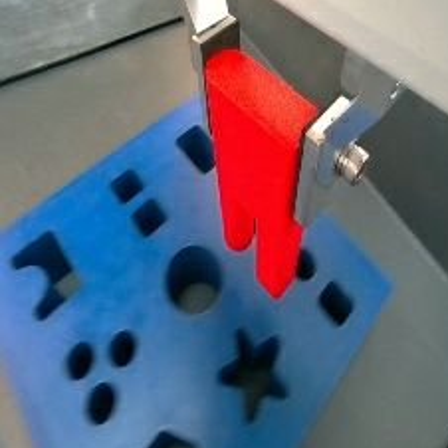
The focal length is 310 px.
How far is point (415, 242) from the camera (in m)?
0.317
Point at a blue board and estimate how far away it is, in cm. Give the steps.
Pixel: (131, 332)
Endpoints: (36, 209), (299, 442)
Size in the image = √((299 − 36)² + (442 − 209)²) = 351 px
Physical size ≈ 23.4 cm
Depth = focal length × physical size / size in the image = 310 × 23.4 / 351 = 20.7 cm
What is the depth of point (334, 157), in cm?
10.5
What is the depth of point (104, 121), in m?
0.360
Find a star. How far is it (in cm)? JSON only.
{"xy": [250, 371], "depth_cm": 25.0}
